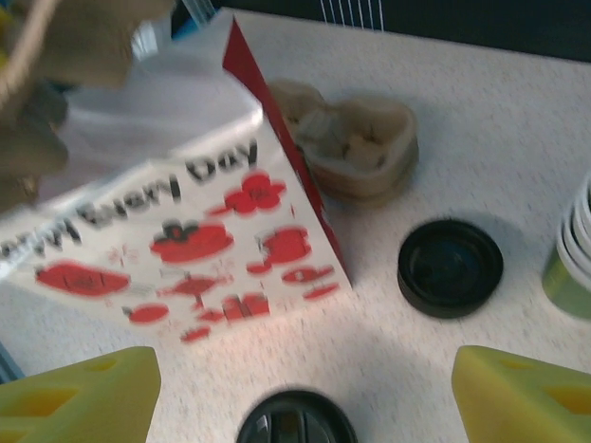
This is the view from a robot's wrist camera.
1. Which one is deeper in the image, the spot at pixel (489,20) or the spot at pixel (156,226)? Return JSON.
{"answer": "spot at pixel (489,20)"}
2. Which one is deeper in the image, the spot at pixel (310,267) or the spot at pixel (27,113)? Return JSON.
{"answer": "spot at pixel (310,267)"}
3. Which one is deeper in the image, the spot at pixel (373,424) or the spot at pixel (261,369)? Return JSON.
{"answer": "spot at pixel (261,369)"}
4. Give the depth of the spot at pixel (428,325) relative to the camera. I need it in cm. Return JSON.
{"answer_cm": 36.4}
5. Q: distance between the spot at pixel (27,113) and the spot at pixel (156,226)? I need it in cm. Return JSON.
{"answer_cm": 9.1}
